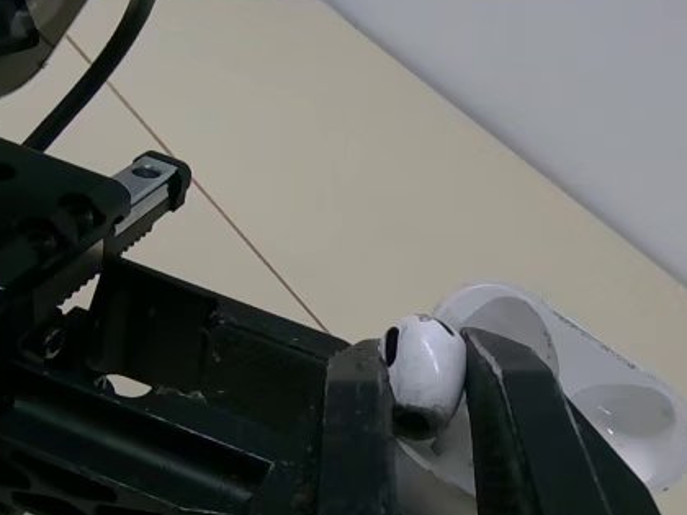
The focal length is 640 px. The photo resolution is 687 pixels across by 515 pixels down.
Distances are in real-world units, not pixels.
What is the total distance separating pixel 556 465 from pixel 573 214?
23.92 inches

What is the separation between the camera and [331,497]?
6.2cm

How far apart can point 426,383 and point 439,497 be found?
0.02 meters

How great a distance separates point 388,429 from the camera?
2.78 inches

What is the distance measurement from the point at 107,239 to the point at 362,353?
5.9 centimetres

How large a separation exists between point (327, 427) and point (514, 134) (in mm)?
713

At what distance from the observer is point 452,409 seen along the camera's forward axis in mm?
88

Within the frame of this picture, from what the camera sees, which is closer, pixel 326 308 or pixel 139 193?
pixel 139 193

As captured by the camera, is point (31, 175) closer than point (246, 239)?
Yes

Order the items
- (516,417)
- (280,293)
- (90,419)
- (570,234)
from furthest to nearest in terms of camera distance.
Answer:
1. (570,234)
2. (280,293)
3. (90,419)
4. (516,417)

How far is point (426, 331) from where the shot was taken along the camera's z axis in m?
0.09

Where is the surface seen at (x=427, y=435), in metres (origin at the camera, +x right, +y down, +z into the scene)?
(0.012, 0.025, 0.089)

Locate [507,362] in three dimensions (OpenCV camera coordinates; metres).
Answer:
(0.021, 0.014, 0.082)

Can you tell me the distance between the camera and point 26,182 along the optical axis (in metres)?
0.11

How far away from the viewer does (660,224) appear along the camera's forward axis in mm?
643

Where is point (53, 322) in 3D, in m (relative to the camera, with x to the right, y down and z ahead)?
(-0.048, 0.011, 0.108)

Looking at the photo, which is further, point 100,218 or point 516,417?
point 100,218

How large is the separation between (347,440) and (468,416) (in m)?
0.03

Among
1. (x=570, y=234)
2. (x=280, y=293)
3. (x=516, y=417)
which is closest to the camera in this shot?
(x=516, y=417)

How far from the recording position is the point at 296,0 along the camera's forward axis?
0.79m

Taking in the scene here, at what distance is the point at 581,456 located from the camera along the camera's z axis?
0.215 ft

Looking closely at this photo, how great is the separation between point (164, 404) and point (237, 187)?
344 millimetres

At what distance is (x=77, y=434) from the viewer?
10.0 cm
